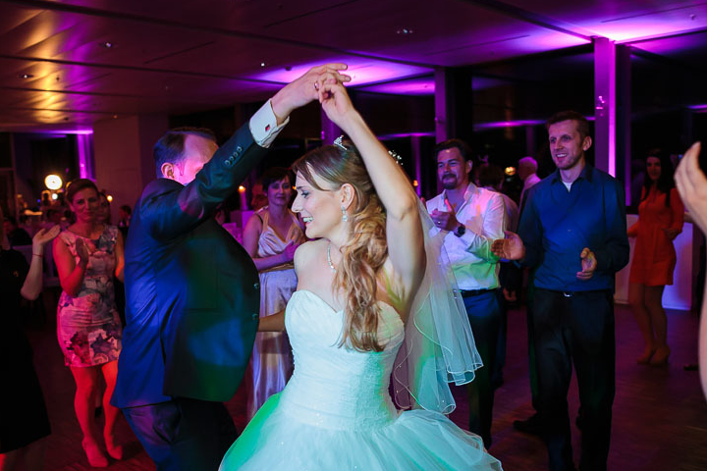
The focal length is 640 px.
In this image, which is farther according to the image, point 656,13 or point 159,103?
point 159,103

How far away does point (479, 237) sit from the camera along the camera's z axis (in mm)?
3417

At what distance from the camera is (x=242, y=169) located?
1766 millimetres

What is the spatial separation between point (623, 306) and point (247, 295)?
6756mm

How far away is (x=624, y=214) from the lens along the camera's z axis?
3033mm

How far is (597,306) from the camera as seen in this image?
9.43 ft

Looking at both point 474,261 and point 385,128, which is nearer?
point 474,261

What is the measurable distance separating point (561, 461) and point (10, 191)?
18.5 m

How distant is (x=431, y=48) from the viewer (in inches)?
340

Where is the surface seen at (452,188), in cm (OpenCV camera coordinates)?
(57, -27, 368)

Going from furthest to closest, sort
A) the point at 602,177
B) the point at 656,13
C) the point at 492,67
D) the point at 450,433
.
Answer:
the point at 492,67, the point at 656,13, the point at 602,177, the point at 450,433

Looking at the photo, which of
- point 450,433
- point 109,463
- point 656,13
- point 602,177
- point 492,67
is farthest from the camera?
point 492,67

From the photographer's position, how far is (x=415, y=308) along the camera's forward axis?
1937mm

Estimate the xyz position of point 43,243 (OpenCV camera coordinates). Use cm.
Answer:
(-153, 4, 323)

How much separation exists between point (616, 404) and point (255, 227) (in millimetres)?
2719

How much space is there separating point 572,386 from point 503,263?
4.64 ft

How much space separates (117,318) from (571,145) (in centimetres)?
267

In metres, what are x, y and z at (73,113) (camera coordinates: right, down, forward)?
(-6.06, -2.64, 14.17)

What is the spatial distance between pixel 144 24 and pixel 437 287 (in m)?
5.88

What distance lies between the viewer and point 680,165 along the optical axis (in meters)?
1.00

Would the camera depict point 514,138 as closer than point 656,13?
No

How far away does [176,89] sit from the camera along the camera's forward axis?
11387 mm

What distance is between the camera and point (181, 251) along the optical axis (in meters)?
2.04
